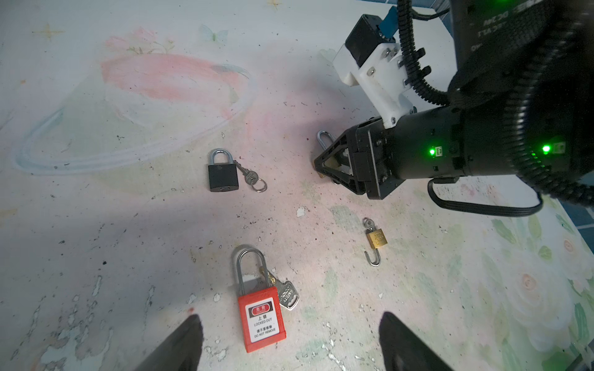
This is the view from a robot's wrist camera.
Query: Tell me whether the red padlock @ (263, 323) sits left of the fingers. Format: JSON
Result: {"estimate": true}
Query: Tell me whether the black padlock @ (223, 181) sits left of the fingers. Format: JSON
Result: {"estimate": true}
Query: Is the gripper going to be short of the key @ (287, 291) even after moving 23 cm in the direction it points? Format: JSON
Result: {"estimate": false}
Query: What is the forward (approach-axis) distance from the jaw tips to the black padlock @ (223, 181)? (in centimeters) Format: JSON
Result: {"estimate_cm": 16.4}
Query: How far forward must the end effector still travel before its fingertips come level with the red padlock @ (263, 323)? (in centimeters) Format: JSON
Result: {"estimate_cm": 6.7}
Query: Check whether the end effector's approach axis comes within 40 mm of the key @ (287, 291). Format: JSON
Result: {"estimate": false}
